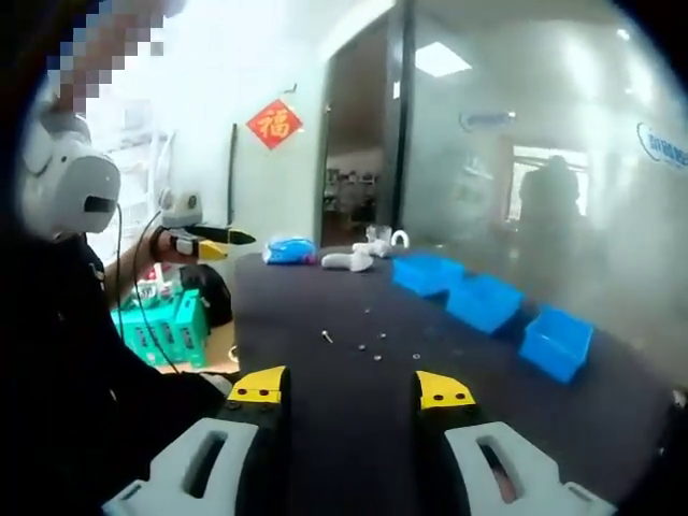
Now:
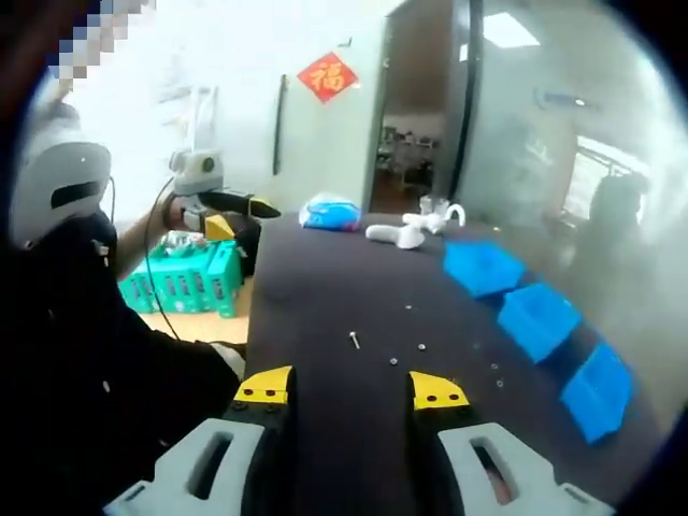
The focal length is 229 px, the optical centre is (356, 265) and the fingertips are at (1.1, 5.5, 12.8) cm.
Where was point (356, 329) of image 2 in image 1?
[327, 329]
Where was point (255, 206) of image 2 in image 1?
[234, 236]
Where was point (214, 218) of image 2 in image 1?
[206, 242]
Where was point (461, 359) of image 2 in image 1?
[418, 341]
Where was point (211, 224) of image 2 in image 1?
[204, 246]
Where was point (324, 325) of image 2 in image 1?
[300, 332]
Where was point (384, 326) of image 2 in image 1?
[350, 326]
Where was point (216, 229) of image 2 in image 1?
[209, 250]
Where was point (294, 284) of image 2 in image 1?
[269, 305]
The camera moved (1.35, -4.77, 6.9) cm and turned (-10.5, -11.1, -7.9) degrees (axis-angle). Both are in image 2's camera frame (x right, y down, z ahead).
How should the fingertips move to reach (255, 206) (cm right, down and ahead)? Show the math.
Match in image 1: (234, 236)
Lens distortion: too large to triangulate
Estimated depth ~ 29.5 cm
Right of the camera ~ -14.5 cm
Down from the camera ~ -8.3 cm
Offset = (right, down, depth) - fingertips = (-14.5, -8.3, 29.5) - (1.1, 5.5, 12.8) = (-15.6, -13.8, 16.7) cm
Is that point where the fingertips would close? no
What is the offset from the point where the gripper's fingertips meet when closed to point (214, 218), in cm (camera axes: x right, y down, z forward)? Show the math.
Match in image 1: (206, 242)
Lens distortion: too large to triangulate
Estimated depth ~ 23.0 cm
Right of the camera ~ -17.0 cm
Down from the camera ~ -5.5 cm
Offset = (right, down, depth) - fingertips = (-17.0, -5.5, 23.0) - (1.1, 5.5, 12.8) = (-18.1, -11.0, 10.2) cm
Is that point where the fingertips would close? no
